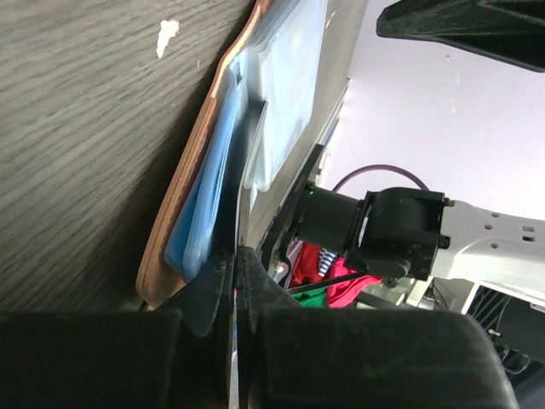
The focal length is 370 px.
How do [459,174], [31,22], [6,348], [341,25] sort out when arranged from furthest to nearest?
[459,174] > [341,25] > [31,22] > [6,348]

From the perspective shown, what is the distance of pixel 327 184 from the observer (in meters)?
0.75

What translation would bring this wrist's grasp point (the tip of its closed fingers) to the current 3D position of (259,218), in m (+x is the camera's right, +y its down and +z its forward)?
(0.006, -0.009, 0.119)

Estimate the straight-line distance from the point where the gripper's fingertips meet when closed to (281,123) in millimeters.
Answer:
64

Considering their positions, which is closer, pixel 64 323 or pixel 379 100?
pixel 64 323

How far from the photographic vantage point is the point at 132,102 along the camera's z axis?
3.13 inches

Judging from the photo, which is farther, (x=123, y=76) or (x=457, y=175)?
(x=457, y=175)

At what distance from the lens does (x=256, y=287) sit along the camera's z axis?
0.314 ft

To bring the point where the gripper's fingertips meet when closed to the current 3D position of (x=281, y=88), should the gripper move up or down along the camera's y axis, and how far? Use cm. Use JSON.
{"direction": "up", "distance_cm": 6.6}

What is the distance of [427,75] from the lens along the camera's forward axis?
0.58 meters

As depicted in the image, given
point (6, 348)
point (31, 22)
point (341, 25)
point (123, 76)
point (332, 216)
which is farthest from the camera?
point (332, 216)

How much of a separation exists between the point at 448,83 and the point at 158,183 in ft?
1.92

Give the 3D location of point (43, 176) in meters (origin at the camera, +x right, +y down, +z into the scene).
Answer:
(-0.041, -0.005, 0.061)

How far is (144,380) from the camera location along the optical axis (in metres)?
0.03

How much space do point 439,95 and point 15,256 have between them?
0.64 metres

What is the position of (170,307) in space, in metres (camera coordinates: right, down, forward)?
(-0.023, 0.023, 0.082)

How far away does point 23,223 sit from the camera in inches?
2.38

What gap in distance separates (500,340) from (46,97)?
103.6 centimetres

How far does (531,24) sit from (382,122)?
0.49 meters

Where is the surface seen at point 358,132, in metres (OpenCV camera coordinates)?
(0.150, -0.128, 0.672)

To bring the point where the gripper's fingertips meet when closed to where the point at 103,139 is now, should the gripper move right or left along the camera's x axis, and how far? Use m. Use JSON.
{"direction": "left", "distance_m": 0.019}

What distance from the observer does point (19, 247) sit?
0.06 meters

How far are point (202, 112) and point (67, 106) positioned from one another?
0.157 feet

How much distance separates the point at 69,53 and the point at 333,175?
694 millimetres

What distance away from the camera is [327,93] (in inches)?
15.98

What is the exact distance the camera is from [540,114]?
22.31 inches
